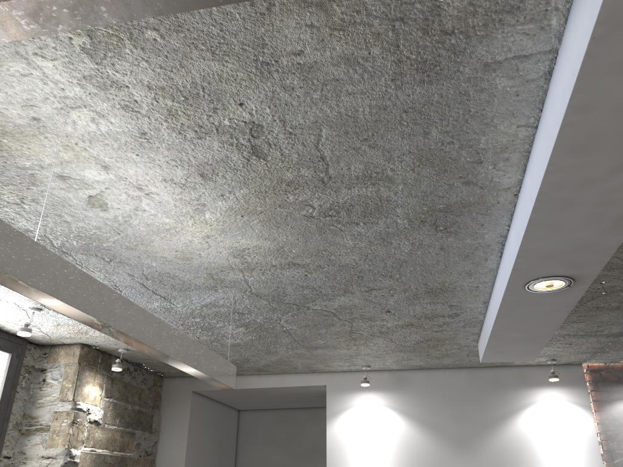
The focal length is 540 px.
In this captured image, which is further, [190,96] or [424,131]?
[424,131]

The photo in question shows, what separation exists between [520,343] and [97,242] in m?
2.53

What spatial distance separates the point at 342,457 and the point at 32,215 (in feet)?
11.3

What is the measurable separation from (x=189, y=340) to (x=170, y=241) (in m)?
0.44

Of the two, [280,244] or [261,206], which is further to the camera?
[280,244]

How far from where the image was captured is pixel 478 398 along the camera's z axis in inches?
180

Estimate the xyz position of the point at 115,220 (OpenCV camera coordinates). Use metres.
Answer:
(-0.79, -0.05, 2.18)

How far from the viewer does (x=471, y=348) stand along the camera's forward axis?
4.04 meters

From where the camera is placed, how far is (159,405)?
5.04 m

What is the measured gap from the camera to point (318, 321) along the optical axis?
346cm

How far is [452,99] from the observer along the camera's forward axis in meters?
1.48

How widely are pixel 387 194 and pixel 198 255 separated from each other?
3.24 ft

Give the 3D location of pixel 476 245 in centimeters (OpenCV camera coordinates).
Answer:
(72, 5, 236)

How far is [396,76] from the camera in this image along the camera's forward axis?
140 centimetres

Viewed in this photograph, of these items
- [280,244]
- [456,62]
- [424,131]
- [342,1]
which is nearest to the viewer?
[342,1]

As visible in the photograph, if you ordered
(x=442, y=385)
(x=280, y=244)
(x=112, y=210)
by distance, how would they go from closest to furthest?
(x=112, y=210) < (x=280, y=244) < (x=442, y=385)

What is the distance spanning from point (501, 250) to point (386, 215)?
65 cm

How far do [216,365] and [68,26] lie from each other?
1694mm

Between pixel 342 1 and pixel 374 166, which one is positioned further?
pixel 374 166

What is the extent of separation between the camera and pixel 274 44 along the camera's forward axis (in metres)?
1.31

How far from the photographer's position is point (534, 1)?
1188mm

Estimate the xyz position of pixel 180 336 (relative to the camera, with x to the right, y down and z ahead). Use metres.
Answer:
(-0.52, 0.41, 2.14)

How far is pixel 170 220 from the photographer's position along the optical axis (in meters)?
2.17
